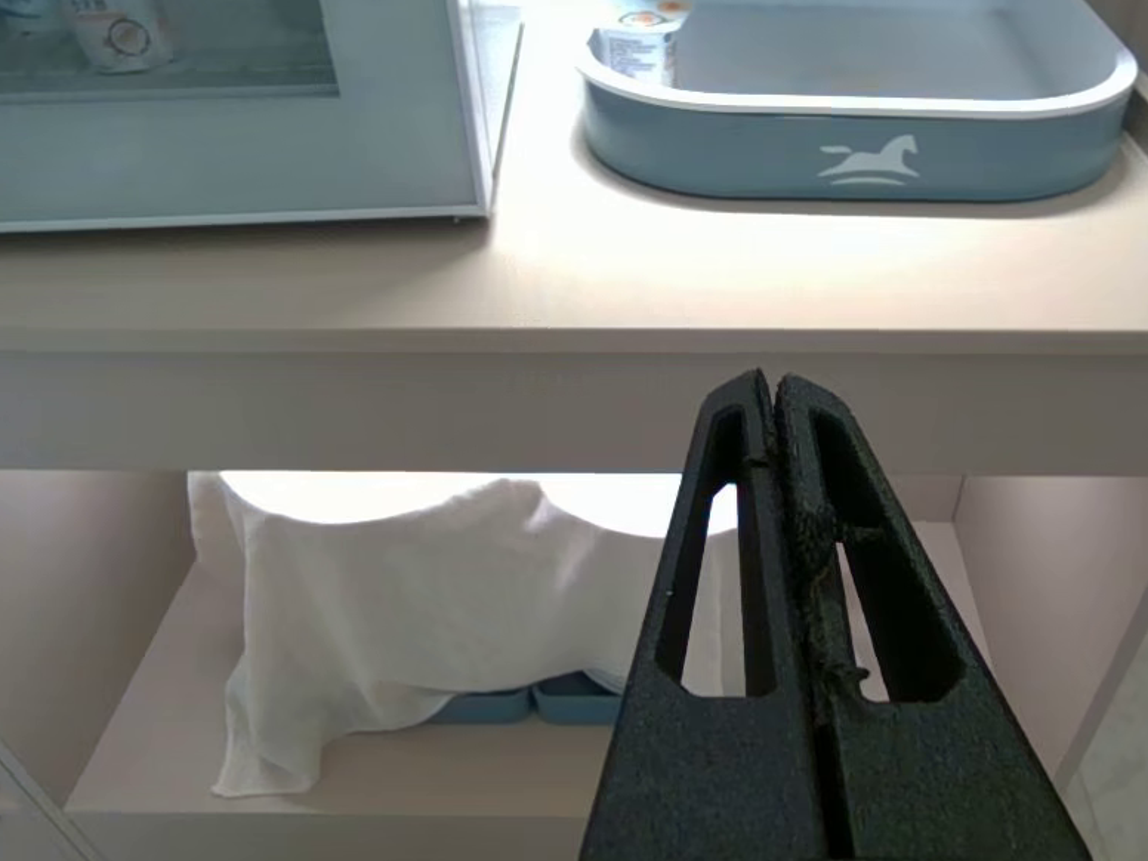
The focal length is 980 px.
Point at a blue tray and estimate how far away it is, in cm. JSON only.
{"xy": [867, 129], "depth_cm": 53.2}
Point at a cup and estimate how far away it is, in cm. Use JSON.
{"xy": [642, 42], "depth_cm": 59.0}
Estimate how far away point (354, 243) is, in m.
0.517
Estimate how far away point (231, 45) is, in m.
0.454
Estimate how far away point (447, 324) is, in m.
0.465
